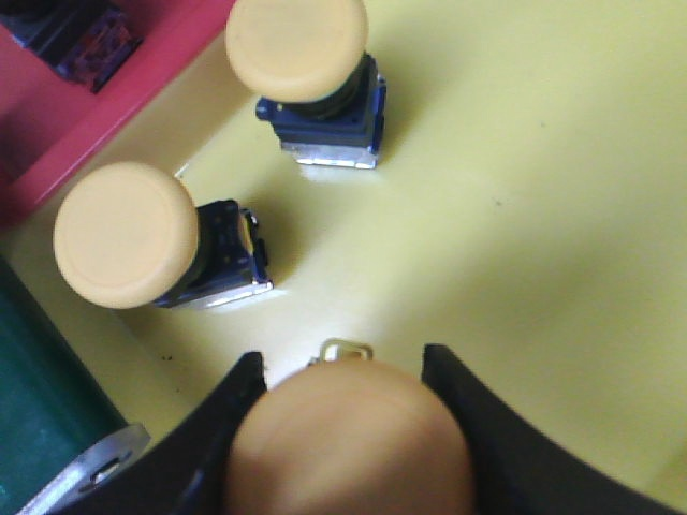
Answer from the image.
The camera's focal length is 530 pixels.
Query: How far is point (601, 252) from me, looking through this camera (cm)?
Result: 19.0 centimeters
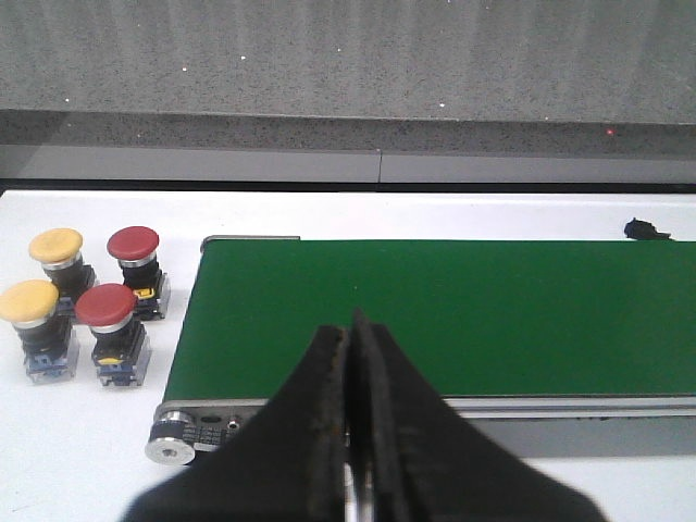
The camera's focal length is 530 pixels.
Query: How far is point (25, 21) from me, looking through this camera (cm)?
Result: 72.8 centimeters
